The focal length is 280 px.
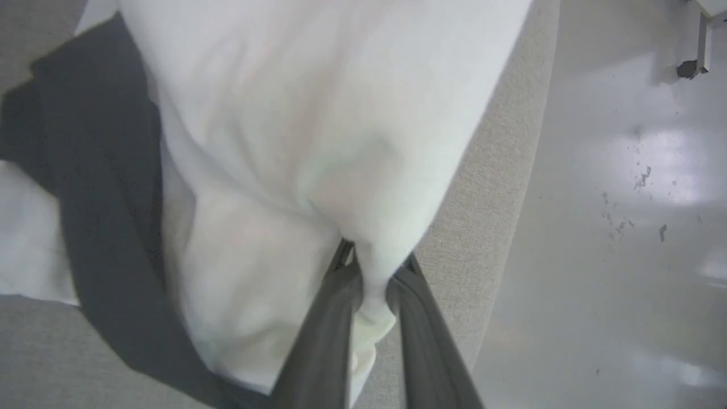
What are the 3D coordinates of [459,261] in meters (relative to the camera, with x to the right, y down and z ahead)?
(0.068, 0.041, 0.195)

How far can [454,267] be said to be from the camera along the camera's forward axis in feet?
0.635

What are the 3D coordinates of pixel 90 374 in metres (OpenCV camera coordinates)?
(-0.133, 0.084, 0.128)

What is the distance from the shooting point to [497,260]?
20.4cm

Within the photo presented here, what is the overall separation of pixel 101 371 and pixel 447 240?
0.204 m

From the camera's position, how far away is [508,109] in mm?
200

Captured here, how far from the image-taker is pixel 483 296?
0.202 metres

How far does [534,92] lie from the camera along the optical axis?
20.9 cm

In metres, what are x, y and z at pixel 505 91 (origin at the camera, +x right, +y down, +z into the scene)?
(0.103, -0.079, 0.197)

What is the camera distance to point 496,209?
0.201m

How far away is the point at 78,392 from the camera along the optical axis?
5.02 inches

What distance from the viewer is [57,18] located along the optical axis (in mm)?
113

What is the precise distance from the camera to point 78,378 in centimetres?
12.7

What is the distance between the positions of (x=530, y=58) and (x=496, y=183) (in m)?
0.100
